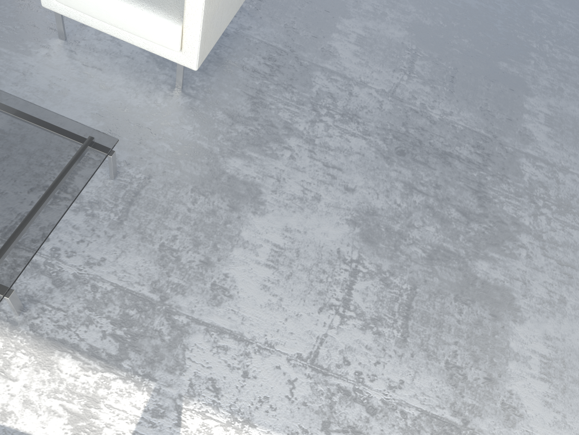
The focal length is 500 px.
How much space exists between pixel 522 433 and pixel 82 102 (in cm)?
224

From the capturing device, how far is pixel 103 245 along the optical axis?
188 centimetres

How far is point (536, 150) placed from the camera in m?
2.76

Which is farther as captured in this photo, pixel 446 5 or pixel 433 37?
pixel 446 5

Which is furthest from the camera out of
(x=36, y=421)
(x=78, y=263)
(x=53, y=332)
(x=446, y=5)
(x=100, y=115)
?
(x=446, y=5)

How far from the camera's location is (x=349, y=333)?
6.33 feet

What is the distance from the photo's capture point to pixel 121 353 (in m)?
1.69

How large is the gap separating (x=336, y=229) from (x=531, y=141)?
139cm

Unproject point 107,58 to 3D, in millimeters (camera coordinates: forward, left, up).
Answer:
(2377, 864, 754)

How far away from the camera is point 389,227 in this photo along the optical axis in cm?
224

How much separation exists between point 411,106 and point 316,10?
836 millimetres

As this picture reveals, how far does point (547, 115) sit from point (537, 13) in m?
1.07

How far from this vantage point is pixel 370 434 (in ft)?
5.74

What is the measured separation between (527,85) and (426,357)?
198 centimetres

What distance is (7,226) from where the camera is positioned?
1.63m

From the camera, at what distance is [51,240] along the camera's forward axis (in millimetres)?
1843

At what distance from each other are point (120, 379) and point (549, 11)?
372 cm

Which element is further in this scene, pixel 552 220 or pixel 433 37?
pixel 433 37

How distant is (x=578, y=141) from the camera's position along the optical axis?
114 inches

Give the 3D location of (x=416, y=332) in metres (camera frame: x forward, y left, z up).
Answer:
(2.00, -0.51, -0.46)

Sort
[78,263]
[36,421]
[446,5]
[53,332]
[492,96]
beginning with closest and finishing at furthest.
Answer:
[36,421] → [53,332] → [78,263] → [492,96] → [446,5]

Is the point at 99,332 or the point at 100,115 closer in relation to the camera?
the point at 99,332

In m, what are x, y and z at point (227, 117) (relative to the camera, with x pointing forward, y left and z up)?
(2.36, 0.29, 0.47)
